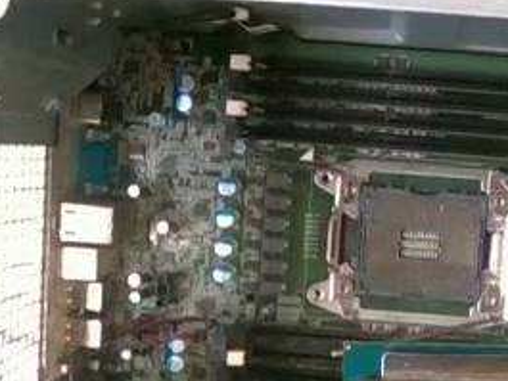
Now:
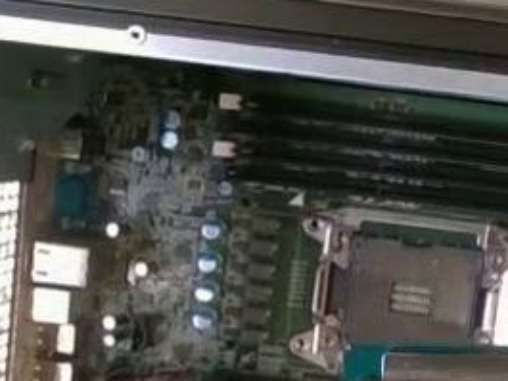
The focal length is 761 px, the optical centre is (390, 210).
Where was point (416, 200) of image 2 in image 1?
[421, 149]
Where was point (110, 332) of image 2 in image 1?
[135, 289]
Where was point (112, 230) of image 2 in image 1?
[133, 191]
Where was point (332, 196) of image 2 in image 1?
[341, 149]
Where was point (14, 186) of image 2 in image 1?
[41, 149]
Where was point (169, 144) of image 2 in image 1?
[184, 107]
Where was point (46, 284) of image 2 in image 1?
[74, 243]
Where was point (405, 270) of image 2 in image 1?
[413, 218]
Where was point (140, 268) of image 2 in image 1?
[162, 227]
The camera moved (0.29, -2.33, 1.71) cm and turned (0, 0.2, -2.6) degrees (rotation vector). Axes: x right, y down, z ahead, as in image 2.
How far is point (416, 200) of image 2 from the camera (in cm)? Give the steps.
Same point in image 1: (421, 149)
Lens distortion: small
Corrected for the turn = (421, 149) rotated by (0, -0.2, 2.6) degrees = (421, 150)
Parallax in y = 150 - 200 = -50 px
Pixels from centre = 150 - 210 = -60 px
Depth = (focal length · move down - pixels from centre · move ahead) / parallax = (761 · (-2.33) - (-60) · 1.71) / (-50) = (-1773.13 - (-102.6)) / (-50) = -1670.53 / (-50) = 33.4 cm
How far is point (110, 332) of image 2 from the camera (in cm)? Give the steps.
Same point in image 1: (135, 289)
Lens distortion: small
Corrected for the turn = (135, 289) rotated by (0, -0.2, 2.6) degrees = (129, 277)
Parallax in y = 277 - 332 = -55 px
Pixels from centre = 277 - 210 = 67 px
Depth = (focal length · move down - pixels from centre · move ahead) / parallax = (761 · (-2.33) - 67 · 1.71) / (-55) = (-1773.13 - 114.57) / (-55) = -1887.7 / (-55) = 34.3 cm
